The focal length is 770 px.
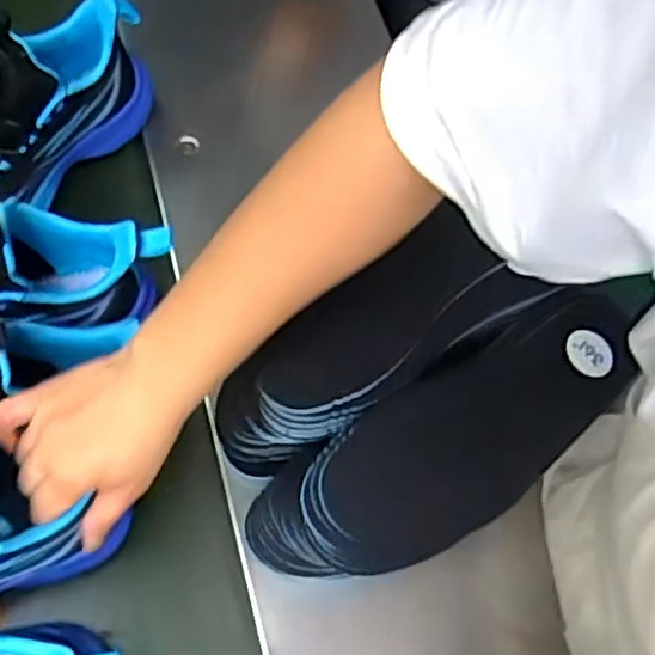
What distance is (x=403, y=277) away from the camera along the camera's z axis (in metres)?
0.44

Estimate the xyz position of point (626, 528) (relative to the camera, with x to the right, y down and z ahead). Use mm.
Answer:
(101, 70, 286)

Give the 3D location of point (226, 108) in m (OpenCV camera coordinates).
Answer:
(-0.095, -0.196, 0.683)

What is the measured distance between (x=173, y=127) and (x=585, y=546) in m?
0.44

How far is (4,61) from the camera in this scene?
486mm

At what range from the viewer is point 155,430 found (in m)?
0.38

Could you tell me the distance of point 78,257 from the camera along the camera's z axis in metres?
0.54

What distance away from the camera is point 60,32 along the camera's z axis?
55.7 cm

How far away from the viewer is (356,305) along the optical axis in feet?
1.46

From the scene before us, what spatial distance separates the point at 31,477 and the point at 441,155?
0.26 m

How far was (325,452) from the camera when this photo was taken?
1.315 ft

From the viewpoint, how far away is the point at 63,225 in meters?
0.51

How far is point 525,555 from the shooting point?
0.53m

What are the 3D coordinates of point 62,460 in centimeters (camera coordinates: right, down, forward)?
(-13.6, 6.8, 37.2)
